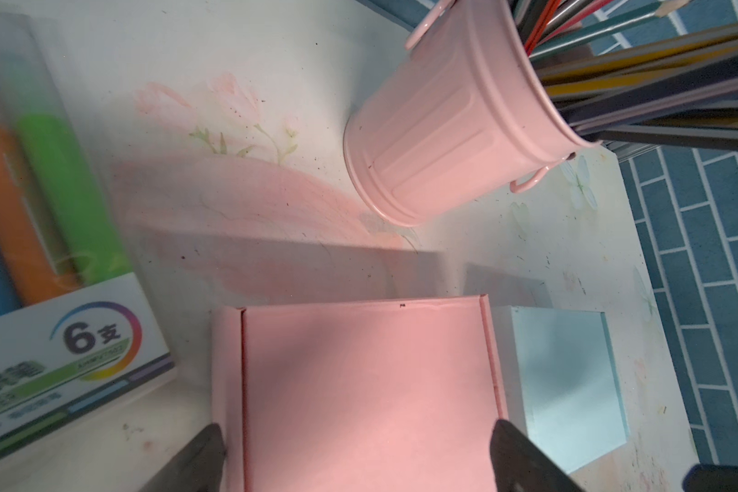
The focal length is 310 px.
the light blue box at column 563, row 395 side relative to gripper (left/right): right
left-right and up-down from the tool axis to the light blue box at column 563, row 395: right 153 millimetres, then down 95 millimetres
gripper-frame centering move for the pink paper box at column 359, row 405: right 3 millimetres, then down 22 millimetres
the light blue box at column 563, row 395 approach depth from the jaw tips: 94 millimetres
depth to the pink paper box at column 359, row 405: 130 millimetres
